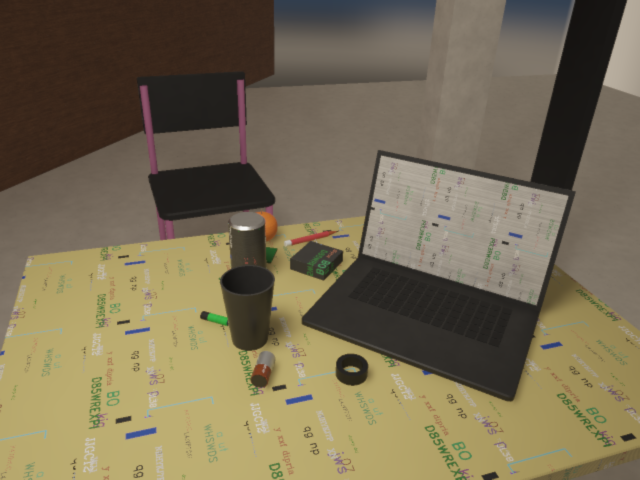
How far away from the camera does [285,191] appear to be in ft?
10.524

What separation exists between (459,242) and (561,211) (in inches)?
6.97

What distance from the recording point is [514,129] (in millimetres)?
4394

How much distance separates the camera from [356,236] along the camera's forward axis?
1.163m

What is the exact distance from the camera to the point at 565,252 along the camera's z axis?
105.82 inches

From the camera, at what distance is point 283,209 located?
3000 mm

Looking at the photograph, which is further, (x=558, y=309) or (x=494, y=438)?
(x=558, y=309)

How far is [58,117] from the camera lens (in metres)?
3.330

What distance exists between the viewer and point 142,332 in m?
0.866

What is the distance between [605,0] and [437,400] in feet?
5.495

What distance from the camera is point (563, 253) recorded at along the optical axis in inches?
105.45

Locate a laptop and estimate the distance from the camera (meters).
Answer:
(448, 271), 0.990 meters

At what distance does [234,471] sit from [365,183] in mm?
2799

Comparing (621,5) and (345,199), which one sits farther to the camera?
(345,199)

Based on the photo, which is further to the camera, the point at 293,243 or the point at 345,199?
the point at 345,199

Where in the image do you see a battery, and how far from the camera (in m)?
[263,369], 0.766 m

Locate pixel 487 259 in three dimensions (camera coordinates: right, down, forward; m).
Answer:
(0.298, 0.035, 0.954)

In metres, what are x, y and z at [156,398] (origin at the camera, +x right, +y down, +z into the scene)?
(-0.227, 0.221, 0.746)

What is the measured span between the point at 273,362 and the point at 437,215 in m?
0.408
